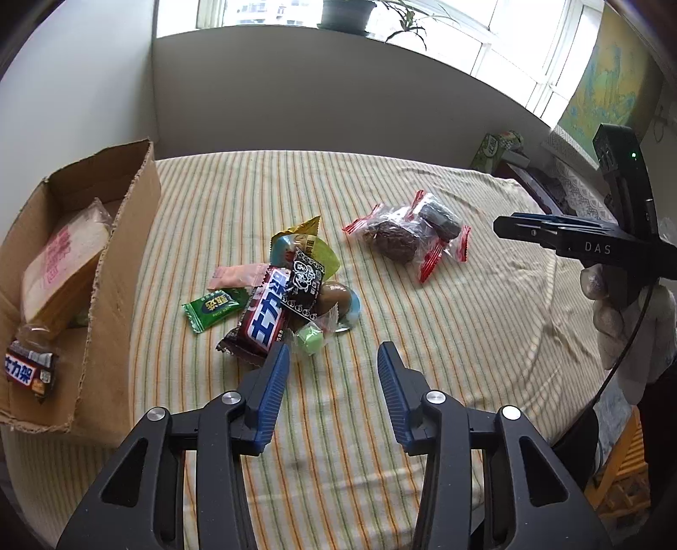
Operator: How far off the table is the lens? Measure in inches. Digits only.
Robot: 6.2
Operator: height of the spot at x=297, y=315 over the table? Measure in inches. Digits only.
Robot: 0.6
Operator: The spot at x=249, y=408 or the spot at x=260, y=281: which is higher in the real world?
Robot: spot at x=249, y=408
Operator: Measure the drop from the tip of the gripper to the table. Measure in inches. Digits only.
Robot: 1.3
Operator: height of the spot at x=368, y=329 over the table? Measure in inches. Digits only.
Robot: 0.0
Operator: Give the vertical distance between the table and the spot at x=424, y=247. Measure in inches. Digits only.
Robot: 0.7
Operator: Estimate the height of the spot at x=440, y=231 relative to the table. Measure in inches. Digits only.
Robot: 0.9
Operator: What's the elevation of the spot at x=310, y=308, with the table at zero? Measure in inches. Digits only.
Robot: 0.6
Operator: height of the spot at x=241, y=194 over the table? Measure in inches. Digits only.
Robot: 0.0
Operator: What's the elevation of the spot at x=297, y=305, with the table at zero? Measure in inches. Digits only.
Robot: 0.8
